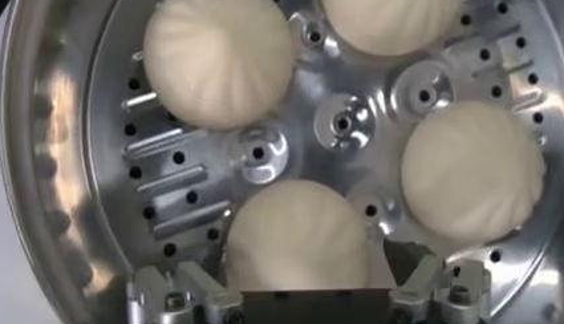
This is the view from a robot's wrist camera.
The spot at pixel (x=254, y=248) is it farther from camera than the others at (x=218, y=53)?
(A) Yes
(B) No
(A)
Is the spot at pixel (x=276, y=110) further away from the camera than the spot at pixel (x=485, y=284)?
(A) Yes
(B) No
(A)
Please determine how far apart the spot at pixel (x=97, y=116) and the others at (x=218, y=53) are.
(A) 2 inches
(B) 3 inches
(B)
